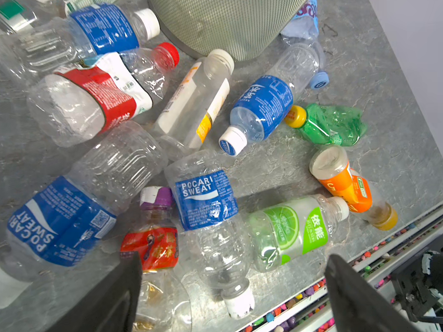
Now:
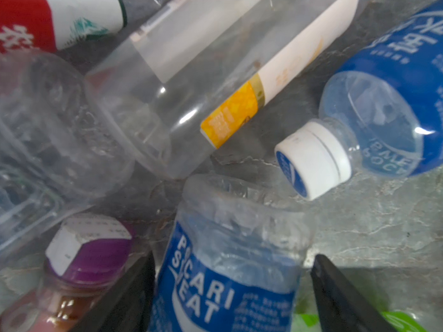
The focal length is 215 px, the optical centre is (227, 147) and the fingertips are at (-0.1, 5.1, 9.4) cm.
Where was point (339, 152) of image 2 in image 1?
[241, 134]
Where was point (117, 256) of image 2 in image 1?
[170, 195]
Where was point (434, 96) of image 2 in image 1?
[258, 108]
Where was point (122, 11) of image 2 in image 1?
[152, 103]
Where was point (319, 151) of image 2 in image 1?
[235, 134]
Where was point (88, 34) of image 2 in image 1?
[142, 112]
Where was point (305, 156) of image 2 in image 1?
[230, 137]
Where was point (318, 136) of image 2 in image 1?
[233, 130]
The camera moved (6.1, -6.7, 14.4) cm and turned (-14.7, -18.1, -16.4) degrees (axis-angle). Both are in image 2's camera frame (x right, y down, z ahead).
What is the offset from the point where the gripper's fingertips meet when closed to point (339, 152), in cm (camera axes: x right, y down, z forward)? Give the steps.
Same point in image 1: (241, 134)
Lens distortion: small
With the camera's turn undone = (241, 134) rotated by (14.7, 18.1, 16.4) degrees = (327, 89)
Disparity in y = 89 − 152 = -63 px
Pixels from centre = 89 − 147 = -58 px
Depth = (focal length × move down − pixels from centre × move ahead) / disparity = (215 × (-6.7) − (-58) × 14.4) / (-63) = (-1440.5 − (-835.2)) / (-63) = -605.3 / (-63) = 9.6 cm
Right of the camera = (x − centre x) × depth / focal length = (339 − 227) × 9.6 / 215 = 5.0 cm
Down from the camera = (y − centre y) × depth / focal length = (152 − 147) × 9.6 / 215 = 0.2 cm
Offset = (right, down, depth) − fingertips = (5.0, 0.2, 9.6) − (-0.1, 5.1, 9.4) = (5.1, -4.9, 0.2) cm
If I closed now, would that point be between the fingertips? no
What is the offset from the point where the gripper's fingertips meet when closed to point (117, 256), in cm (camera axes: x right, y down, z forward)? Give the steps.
Same point in image 1: (170, 195)
Lens distortion: small
With the camera's turn undone = (170, 195) rotated by (14.7, 18.1, 16.4) degrees = (236, 131)
Disparity in y = 131 − 256 = -125 px
Pixels from centre = 131 − 147 = -16 px
Depth = (focal length × move down − pixels from centre × move ahead) / disparity = (215 × (-6.7) − (-16) × 14.4) / (-125) = (-1440.5 − (-230.4)) / (-125) = -1210.1 / (-125) = 9.7 cm
Right of the camera ≈ -5.0 cm
Down from the camera ≈ 4.6 cm
Offset = (right, down, depth) − fingertips = (-5.0, 4.6, 9.7) − (-0.1, 5.1, 9.4) = (-4.9, -0.5, 0.3) cm
If I closed now, would that point be between the fingertips? maybe
